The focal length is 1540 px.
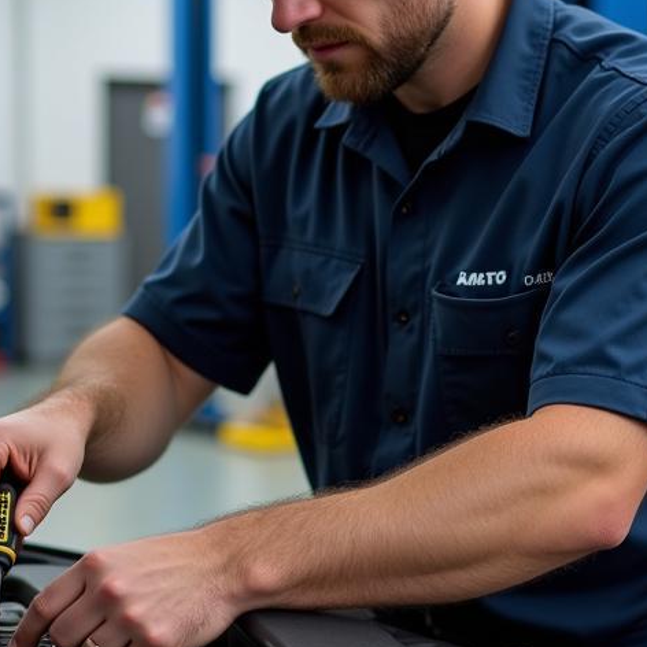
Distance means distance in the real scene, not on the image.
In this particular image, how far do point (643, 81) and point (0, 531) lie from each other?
0.69 m

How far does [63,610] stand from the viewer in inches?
43.4

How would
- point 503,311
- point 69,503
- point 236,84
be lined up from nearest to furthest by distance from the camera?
point 503,311 → point 69,503 → point 236,84

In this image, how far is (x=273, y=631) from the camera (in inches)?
46.9

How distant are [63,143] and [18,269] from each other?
1125 millimetres

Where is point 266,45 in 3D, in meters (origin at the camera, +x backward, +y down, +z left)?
(-11.00, -2.00, 0.41)

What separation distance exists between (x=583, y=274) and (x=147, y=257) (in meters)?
10.2

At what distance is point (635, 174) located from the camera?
1.32m

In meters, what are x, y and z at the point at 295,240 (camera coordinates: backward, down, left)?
(-1.67, -0.09, 0.03)

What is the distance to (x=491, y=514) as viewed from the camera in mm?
1189

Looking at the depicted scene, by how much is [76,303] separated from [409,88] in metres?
8.59

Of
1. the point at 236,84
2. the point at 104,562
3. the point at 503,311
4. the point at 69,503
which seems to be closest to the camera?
the point at 104,562

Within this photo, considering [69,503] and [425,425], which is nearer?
[425,425]

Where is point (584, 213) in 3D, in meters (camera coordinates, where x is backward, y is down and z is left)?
(-1.38, -0.10, -0.23)

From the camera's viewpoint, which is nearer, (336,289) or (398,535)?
(398,535)

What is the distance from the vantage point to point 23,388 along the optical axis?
8679 mm

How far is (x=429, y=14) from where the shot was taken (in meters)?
1.42

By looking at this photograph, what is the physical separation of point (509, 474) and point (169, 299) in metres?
0.65

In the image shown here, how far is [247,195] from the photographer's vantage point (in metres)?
1.74

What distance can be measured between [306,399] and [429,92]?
1.29ft

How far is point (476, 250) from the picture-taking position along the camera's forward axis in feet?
4.78

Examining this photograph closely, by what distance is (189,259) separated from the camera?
1742mm

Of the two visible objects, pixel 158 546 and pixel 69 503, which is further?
pixel 69 503
